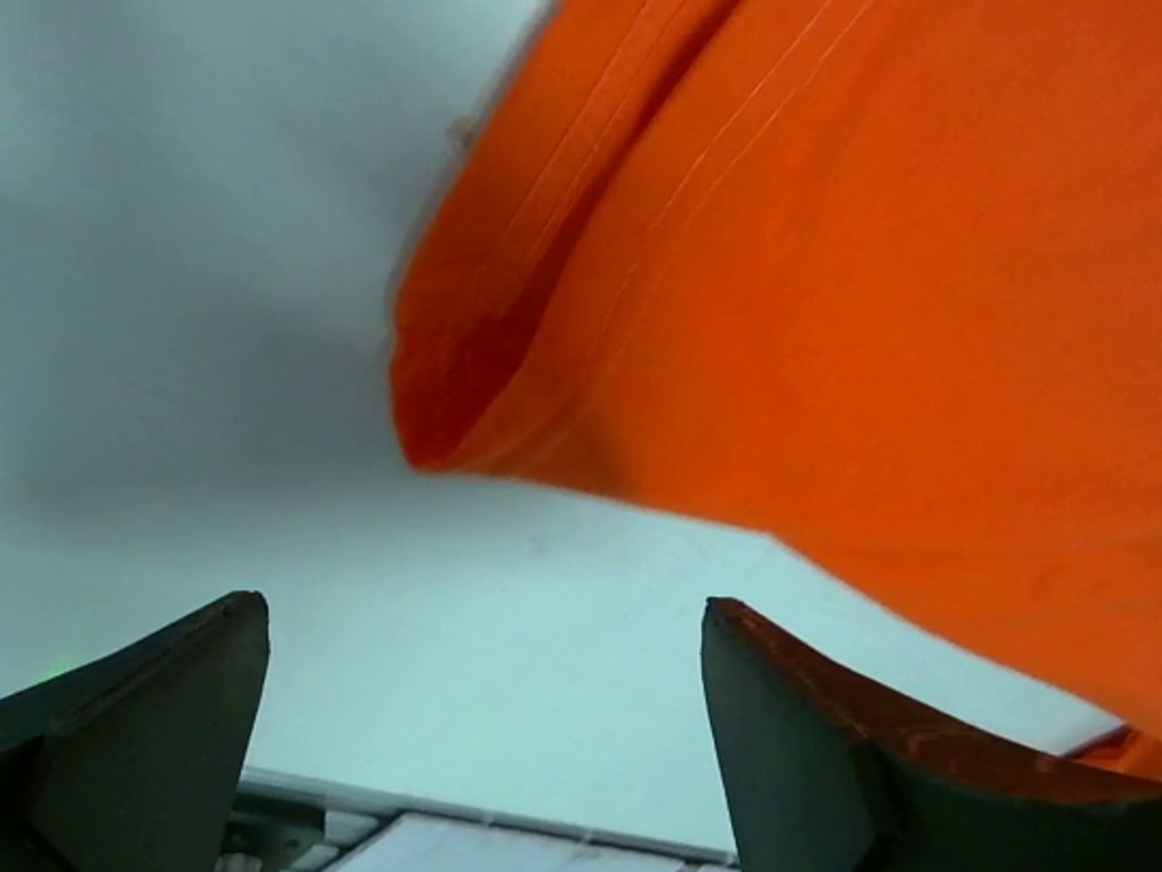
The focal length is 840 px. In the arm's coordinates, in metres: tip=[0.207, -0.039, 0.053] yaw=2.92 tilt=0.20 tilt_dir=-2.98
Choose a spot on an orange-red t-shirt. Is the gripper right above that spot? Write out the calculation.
Orange-red t-shirt: pixel (836, 276)
Spot straight below the gripper: (449, 451)
Gap right in the image ~ 0.076 m
Gap up in the image ~ 0.037 m
Image right, in the arm's axes = (cos(yaw), sin(yaw)) = (cos(2.92), sin(2.92)) = (-0.976, 0.220)
Image up, in the arm's axes = (-sin(yaw), cos(yaw)) = (-0.220, -0.976)
Move = gap right * image right + gap up * image up = 0.076 * (-0.976, 0.220) + 0.037 * (-0.220, -0.976) = (-0.082, -0.019) m
Goal = tip + move = (0.207, -0.039) + (-0.082, -0.019) = (0.125, -0.058) m
Distance to move = sqrt((-0.082)**2 + (-0.019)**2) = 0.084 m
Lined up (within 0.02 m)? 0.084 >= 0.02, so no
